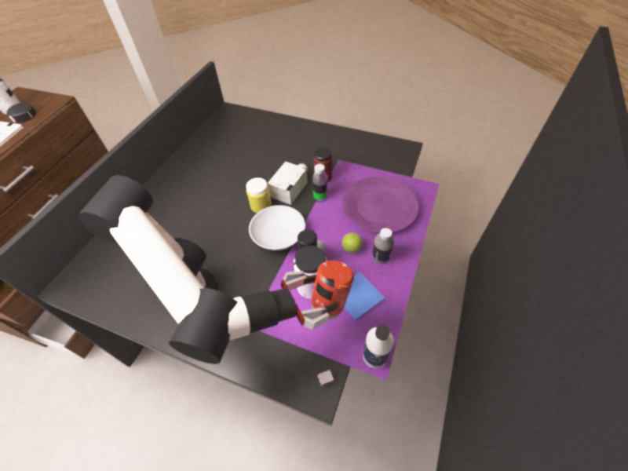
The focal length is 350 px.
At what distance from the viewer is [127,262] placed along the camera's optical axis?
3.496 ft

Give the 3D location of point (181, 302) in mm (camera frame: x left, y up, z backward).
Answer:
(239, -121, -641)

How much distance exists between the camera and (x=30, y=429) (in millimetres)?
1354

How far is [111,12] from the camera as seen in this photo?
1663 mm

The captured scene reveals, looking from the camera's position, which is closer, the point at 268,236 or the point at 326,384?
the point at 326,384

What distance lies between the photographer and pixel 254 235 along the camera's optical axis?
1077mm

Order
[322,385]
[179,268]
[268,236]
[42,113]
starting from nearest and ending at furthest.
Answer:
[179,268]
[322,385]
[268,236]
[42,113]

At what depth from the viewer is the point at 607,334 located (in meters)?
0.522

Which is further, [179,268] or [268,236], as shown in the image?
[268,236]

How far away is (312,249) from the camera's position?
0.893 metres

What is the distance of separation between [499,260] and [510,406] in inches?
21.84

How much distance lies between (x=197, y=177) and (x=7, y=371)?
1.186 m

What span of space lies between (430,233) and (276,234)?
1.043m

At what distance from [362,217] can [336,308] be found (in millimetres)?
458

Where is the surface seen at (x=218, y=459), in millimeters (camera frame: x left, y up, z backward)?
(343, -805, -1272)

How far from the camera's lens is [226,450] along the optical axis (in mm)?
1289

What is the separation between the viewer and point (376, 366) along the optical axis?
2.755 ft

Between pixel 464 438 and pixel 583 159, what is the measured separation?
0.812 metres

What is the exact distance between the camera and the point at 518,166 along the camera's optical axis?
2.140m

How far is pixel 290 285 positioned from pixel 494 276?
812 mm

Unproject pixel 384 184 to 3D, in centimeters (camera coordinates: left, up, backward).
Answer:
(-24.0, 17.3, -120.8)

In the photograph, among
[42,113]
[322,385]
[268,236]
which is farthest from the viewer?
[42,113]

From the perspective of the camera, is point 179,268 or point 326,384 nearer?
point 179,268
